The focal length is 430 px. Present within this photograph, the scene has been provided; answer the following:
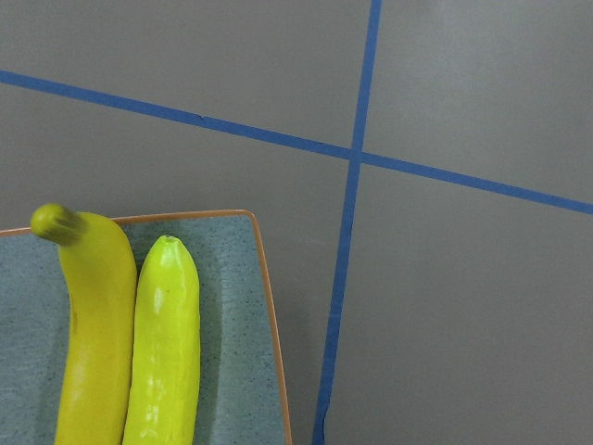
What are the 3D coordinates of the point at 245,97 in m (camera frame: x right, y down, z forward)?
(-0.044, -0.108, 0.366)

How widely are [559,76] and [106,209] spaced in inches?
17.50

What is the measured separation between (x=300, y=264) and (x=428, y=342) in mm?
125

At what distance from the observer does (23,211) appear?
0.317 metres

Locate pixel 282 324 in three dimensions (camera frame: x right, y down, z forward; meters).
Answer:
(-0.011, 0.078, 0.337)

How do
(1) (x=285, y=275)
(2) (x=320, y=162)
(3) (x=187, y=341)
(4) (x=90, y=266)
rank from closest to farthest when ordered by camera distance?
(4) (x=90, y=266)
(3) (x=187, y=341)
(1) (x=285, y=275)
(2) (x=320, y=162)

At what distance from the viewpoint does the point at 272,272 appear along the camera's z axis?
13.50 inches

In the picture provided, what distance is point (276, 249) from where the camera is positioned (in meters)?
0.347

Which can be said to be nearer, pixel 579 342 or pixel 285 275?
pixel 285 275

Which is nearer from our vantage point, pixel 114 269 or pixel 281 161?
pixel 114 269

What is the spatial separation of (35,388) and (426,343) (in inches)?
11.07

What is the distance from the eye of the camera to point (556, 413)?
0.366m

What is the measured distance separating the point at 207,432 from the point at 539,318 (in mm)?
296

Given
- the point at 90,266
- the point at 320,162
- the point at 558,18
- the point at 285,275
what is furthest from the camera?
the point at 558,18

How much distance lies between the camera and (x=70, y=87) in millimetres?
340

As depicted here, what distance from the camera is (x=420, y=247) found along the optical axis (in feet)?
1.216

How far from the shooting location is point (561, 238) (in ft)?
1.305

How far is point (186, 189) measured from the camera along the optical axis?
34.3cm

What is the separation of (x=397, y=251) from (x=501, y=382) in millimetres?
140

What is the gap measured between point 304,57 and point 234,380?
10.83 inches

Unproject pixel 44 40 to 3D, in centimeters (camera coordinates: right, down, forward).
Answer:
(-20.2, -14.8, 34.3)

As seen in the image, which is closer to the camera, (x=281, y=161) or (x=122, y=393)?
(x=122, y=393)

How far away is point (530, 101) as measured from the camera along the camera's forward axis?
41.9 cm
